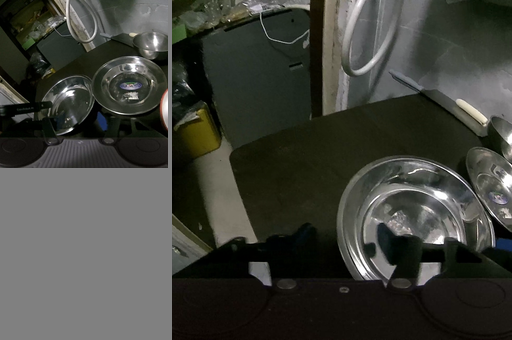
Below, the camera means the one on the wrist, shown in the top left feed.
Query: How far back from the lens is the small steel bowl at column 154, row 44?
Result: 204 millimeters
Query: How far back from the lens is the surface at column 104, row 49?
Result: 355 millimeters
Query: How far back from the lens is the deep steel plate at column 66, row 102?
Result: 237 millimeters
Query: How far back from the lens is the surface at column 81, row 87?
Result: 231 millimeters
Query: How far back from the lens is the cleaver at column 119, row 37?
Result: 360 millimeters
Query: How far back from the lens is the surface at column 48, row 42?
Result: 868 millimeters
